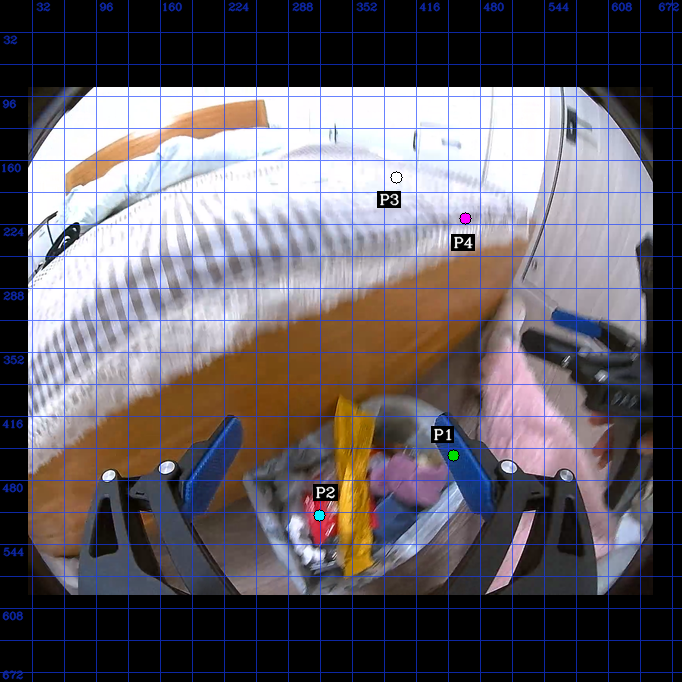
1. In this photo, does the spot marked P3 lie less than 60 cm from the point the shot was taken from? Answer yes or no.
yes
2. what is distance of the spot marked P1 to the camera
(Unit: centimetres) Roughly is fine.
9 cm
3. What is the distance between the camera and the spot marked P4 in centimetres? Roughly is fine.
21 cm
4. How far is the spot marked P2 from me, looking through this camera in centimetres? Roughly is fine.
25 cm
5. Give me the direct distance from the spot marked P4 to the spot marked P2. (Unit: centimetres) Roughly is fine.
39 cm
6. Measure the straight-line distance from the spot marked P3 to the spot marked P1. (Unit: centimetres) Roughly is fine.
35 cm
